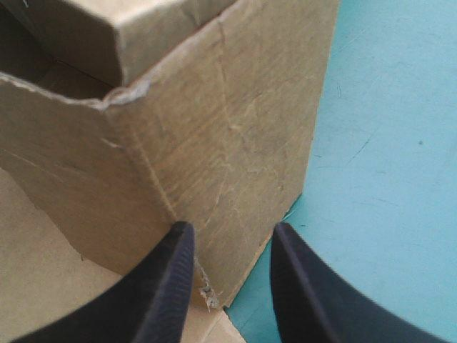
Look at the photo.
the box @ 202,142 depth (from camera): 4.4 inches
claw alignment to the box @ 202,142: 0.4 inches to the left, then 1.5 inches up
